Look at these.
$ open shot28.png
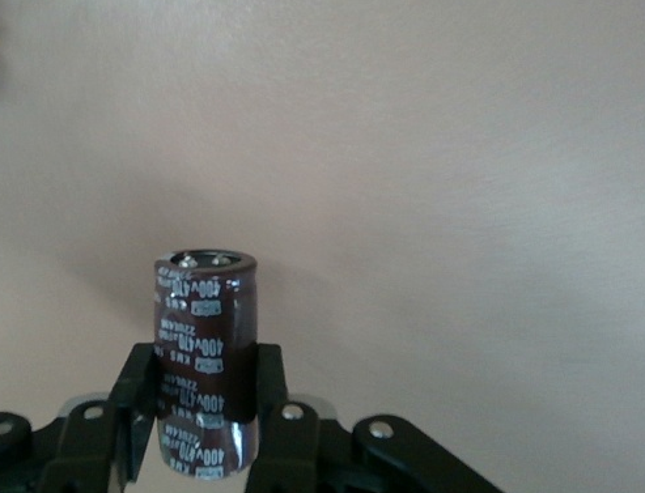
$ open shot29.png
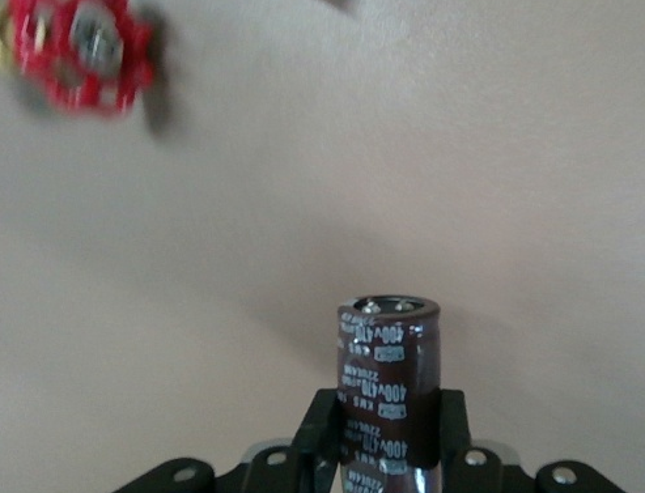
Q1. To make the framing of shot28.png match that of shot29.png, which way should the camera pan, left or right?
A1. Left

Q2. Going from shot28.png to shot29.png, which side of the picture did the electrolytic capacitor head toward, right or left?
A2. Right

